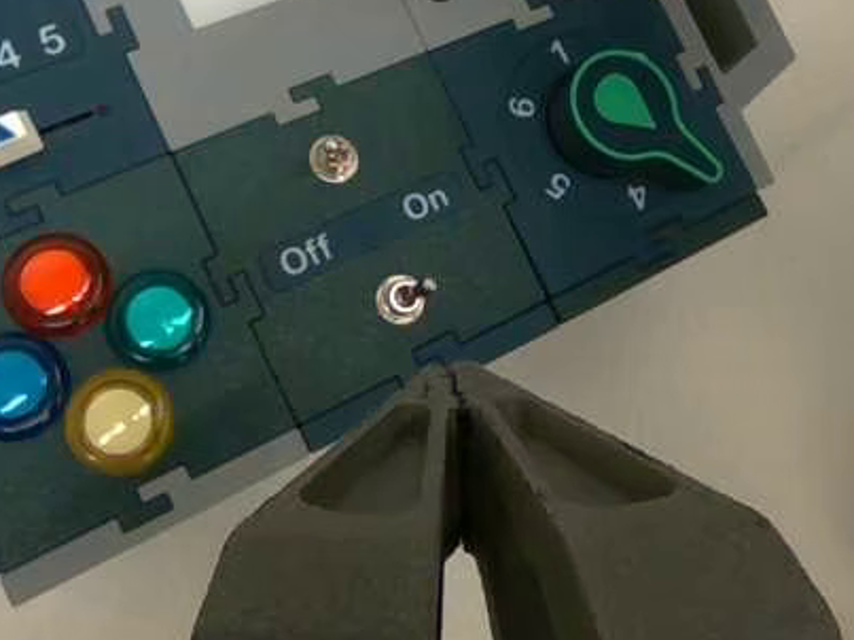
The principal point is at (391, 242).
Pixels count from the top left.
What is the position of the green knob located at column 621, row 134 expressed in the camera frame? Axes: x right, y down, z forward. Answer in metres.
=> 0.080, -0.038, 0.322
